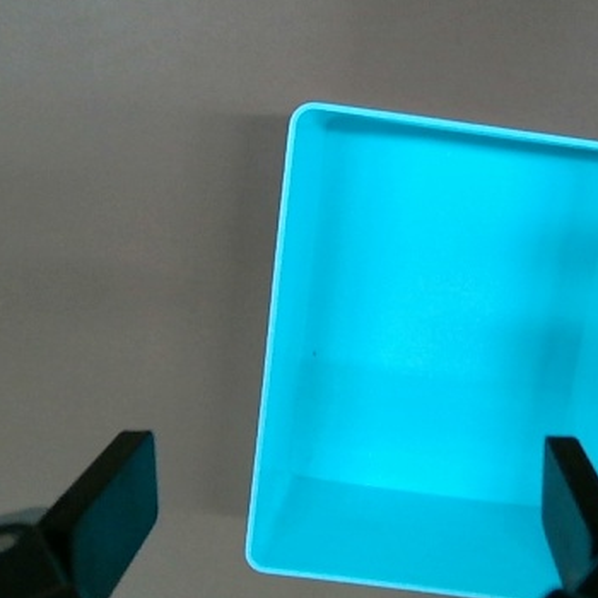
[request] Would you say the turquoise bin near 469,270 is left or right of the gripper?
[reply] right
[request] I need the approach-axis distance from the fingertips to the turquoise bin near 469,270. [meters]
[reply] 0.331 meters
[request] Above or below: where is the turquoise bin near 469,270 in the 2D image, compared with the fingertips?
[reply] above
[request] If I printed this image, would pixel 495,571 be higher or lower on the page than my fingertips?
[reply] lower
